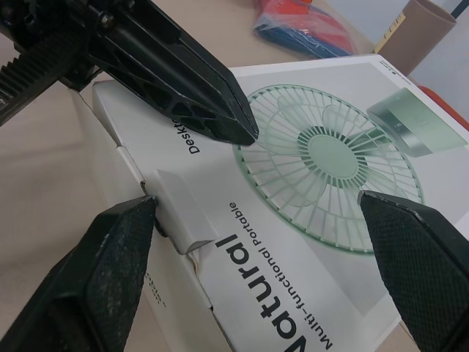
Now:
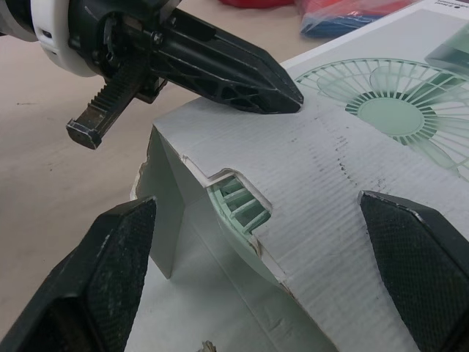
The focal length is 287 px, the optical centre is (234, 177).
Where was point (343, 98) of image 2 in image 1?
[297, 125]
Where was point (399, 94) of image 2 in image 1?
[343, 137]
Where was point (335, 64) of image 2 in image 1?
[295, 88]
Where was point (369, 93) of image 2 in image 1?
[320, 128]
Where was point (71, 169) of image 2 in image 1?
out of view
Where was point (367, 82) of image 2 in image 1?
[320, 116]
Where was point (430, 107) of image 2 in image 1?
[364, 157]
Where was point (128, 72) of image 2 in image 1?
moved
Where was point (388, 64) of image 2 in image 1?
[339, 104]
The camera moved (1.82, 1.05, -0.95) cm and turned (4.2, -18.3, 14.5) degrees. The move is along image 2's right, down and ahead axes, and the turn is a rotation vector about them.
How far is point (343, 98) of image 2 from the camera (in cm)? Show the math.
In image 1: (297, 125)
Lens distortion: small
Without the rotation = (297, 125) rotated by (-4.2, 18.3, -14.5) degrees = (386, 113)
Parallax in x = 386 - 343 = 43 px
Pixels from centre = 386 - 234 = 152 px
Depth = (focal length × move right - pixels from centre × move ahead) / parallax = (287 × 1.82 - 152 × (-0.95)) / 43 = (522.34 - (-144.4)) / 43 = 666.74 / 43 = 15.5 cm
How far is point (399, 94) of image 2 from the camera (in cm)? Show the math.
In image 1: (343, 137)
Lens distortion: small
Without the rotation = (343, 137) rotated by (-4.2, 18.3, -14.5) degrees = (449, 109)
Parallax in x = 449 - 399 = 50 px
Pixels from centre = 449 - 234 = 215 px
Depth = (focal length × move right - pixels from centre × move ahead) / parallax = (287 × 1.82 - 215 × (-0.95)) / 50 = (522.34 - (-204.25)) / 50 = 726.59 / 50 = 14.5 cm
